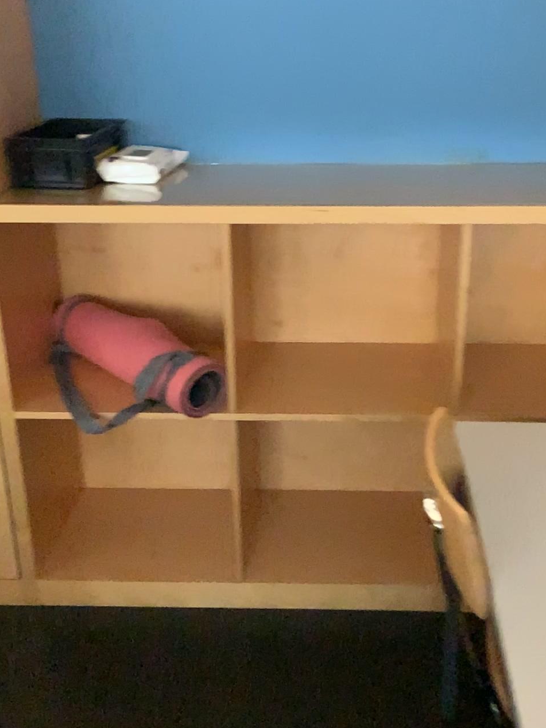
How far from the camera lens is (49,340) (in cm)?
241

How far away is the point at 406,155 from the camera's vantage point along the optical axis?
2.35m

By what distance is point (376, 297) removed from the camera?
99.0 inches

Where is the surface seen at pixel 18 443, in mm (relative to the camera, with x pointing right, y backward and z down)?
(-648, -2389, 202)

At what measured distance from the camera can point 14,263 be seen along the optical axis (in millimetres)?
2297

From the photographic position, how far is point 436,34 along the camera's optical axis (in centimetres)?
222

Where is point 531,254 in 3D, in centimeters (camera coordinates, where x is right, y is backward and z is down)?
(70, -244, -30)

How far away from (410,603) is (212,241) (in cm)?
106

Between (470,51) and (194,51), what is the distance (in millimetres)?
692

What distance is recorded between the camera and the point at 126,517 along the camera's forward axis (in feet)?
8.73

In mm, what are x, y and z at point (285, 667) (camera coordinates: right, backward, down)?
(31, -2223, 721)

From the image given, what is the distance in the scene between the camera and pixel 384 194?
2137 mm

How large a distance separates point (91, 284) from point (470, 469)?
1.33 m

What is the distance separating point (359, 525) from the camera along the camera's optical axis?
8.57ft

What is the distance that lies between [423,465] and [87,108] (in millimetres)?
1368

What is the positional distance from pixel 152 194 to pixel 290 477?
3.36 ft

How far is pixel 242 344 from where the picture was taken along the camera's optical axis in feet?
7.88

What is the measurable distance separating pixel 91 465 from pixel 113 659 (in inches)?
26.7
